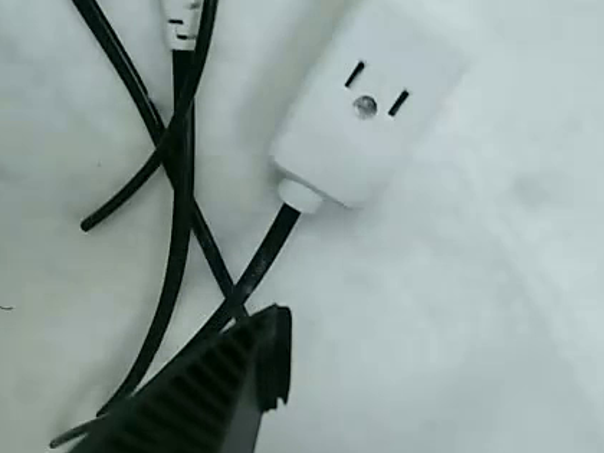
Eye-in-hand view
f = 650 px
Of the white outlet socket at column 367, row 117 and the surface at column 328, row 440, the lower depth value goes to the white outlet socket at column 367, row 117.
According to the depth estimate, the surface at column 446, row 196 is nineteen centimetres from the camera.
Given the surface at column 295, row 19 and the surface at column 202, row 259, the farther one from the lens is the surface at column 202, row 259.
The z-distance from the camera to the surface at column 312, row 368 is twenty-two centimetres.
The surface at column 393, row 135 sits eighteen centimetres from the camera.
